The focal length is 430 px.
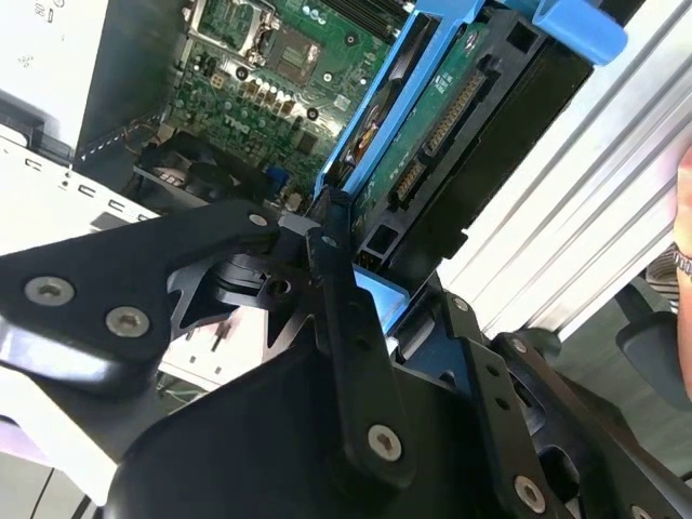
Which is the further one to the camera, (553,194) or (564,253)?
(564,253)

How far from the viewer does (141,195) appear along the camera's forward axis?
30.9cm

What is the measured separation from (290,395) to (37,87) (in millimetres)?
311

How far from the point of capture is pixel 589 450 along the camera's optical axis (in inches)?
3.53

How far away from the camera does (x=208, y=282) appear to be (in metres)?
0.102

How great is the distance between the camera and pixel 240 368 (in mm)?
631

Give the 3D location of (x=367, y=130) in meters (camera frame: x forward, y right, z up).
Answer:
(0.173, 0.009, 0.051)

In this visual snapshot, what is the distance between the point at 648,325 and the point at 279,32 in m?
0.597

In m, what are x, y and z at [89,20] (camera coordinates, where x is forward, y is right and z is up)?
(0.254, -0.152, 0.142)

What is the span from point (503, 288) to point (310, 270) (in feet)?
1.524

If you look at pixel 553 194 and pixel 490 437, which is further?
pixel 553 194

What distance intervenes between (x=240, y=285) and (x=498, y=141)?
0.246 ft

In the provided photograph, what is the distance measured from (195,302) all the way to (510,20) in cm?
9.9

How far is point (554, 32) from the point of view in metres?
0.095

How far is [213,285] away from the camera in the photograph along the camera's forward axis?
0.338ft

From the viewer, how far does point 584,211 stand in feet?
1.525

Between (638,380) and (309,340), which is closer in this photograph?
(309,340)

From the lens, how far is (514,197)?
18.17 inches

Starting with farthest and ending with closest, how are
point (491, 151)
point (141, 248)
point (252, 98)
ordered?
point (252, 98) > point (491, 151) > point (141, 248)

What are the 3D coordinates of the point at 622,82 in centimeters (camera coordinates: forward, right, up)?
(39.6, 26.0, 16.3)

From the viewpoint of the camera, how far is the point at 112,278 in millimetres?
72

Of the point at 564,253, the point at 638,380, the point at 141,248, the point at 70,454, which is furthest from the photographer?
the point at 638,380

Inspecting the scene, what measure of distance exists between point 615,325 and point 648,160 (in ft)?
4.654
